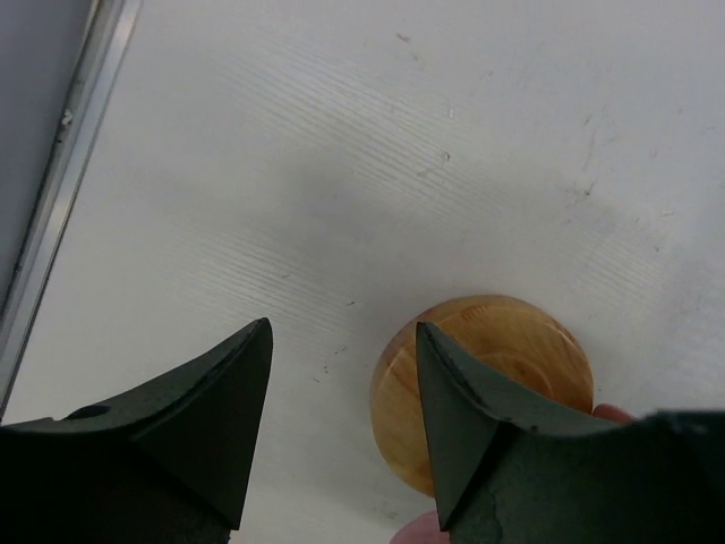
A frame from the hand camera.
Of the surface at column 459, row 364 and the surface at column 460, row 40, the one with the larger depth is the surface at column 460, row 40.
The segment joining the orange-brown dome at column 499, row 350 and the surface at column 227, row 295 has a length of 18.0 cm.
Going straight from the surface at column 153, row 367 to the surface at column 543, row 339 covers 26.0 cm.
Measured point to point, the surface at column 402, row 406 and the surface at column 460, row 40 are 22.9 cm apart.
Seen from the camera, the surface at column 153, row 367 lies at a depth of 30.0 cm.
The actual distance between the surface at column 459, row 364 and the surface at column 608, row 407 is close to 27.9 cm.
